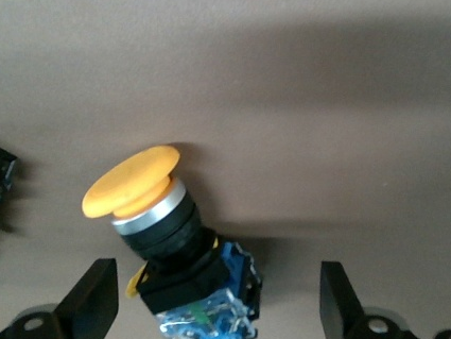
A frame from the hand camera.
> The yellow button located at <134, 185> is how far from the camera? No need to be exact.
14 cm
